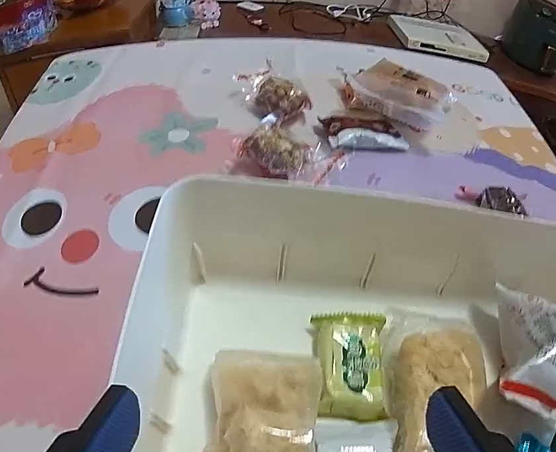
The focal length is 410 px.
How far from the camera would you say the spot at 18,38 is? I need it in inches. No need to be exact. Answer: 36
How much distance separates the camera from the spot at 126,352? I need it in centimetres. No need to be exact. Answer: 17
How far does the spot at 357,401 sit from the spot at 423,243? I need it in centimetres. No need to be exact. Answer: 11
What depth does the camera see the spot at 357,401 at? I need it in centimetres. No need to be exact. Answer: 22
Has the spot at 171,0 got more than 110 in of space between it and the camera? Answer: No.
